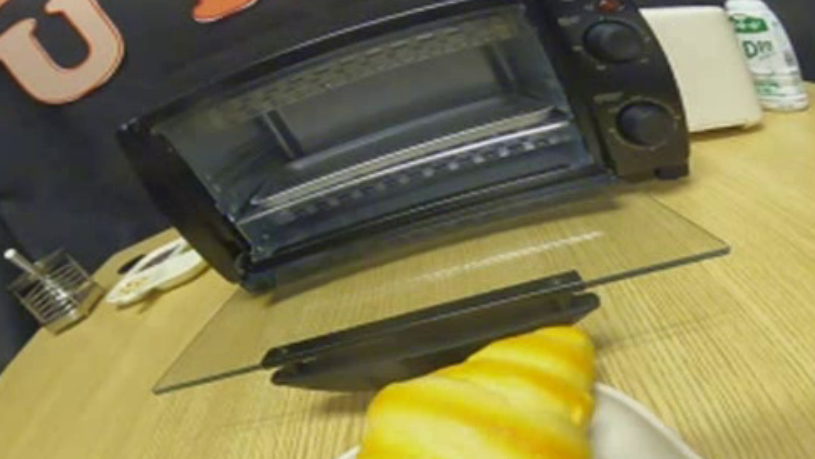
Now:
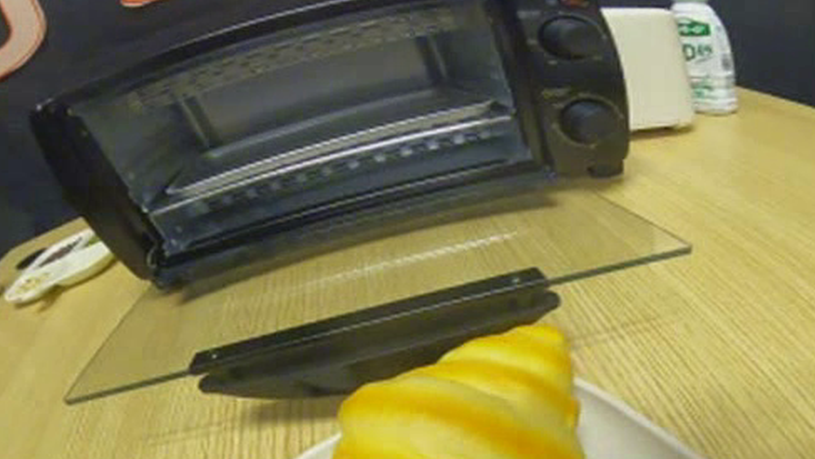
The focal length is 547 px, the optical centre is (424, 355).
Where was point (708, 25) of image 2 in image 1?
[764, 21]
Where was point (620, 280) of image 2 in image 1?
[672, 281]
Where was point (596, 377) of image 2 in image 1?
[638, 376]
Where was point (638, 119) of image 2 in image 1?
[699, 120]
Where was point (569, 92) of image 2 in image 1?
[622, 96]
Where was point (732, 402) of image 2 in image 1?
[770, 403]
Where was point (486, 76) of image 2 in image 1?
[545, 82]
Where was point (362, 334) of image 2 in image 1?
[415, 332]
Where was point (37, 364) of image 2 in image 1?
[135, 360]
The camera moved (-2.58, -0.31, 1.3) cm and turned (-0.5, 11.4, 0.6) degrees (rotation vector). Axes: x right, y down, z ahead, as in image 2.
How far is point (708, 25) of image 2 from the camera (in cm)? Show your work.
Match in image 1: (764, 21)
Lens distortion: too large to triangulate
Estimated depth ≈ 38.9 cm
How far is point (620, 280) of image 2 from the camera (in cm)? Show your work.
Match in image 1: (672, 281)
Lens distortion: too large to triangulate
Estimated depth ≈ 27.2 cm
